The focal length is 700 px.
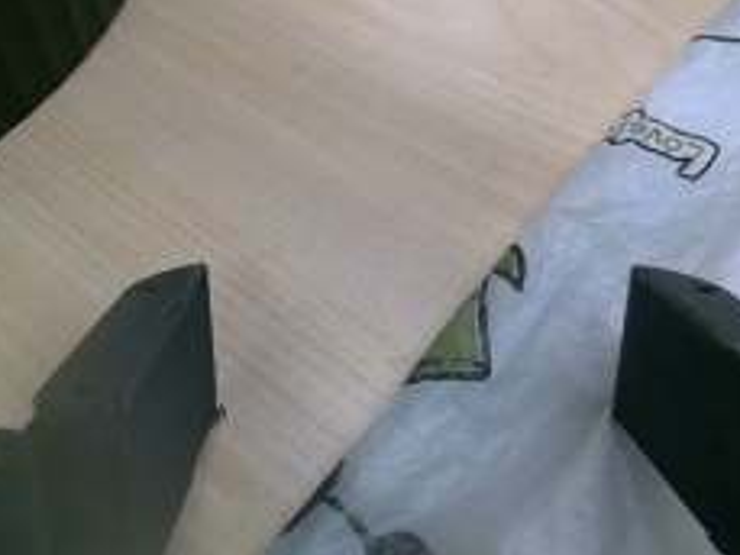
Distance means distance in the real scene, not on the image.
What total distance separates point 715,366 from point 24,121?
0.131 m

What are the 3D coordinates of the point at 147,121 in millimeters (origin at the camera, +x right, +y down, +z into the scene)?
(-45, -32, 140)

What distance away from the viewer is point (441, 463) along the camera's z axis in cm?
10.7

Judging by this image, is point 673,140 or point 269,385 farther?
point 673,140

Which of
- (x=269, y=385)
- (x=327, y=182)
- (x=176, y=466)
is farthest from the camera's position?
(x=327, y=182)

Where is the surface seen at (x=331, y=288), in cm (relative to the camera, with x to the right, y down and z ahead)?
(-0.7, 0.2, 12.2)

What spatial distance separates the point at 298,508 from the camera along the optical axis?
0.104 metres

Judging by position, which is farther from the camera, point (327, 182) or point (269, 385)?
point (327, 182)

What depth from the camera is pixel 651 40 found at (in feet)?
0.503

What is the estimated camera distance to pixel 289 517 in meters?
0.103

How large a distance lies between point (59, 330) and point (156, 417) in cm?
5.4

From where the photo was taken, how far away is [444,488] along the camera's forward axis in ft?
0.345

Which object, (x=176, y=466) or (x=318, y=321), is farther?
(x=318, y=321)

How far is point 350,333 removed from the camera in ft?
0.387

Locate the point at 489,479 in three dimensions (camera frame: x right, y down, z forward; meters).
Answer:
(0.018, 0.030, 0.106)

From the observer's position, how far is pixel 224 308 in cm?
12.0

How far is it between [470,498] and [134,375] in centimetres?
5.8

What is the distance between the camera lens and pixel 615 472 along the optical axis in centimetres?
10.7

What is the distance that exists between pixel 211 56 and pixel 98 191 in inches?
1.57

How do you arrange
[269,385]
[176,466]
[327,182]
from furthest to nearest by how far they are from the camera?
[327,182] > [269,385] > [176,466]

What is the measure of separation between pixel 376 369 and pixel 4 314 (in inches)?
2.53

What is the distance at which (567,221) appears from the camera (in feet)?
0.426
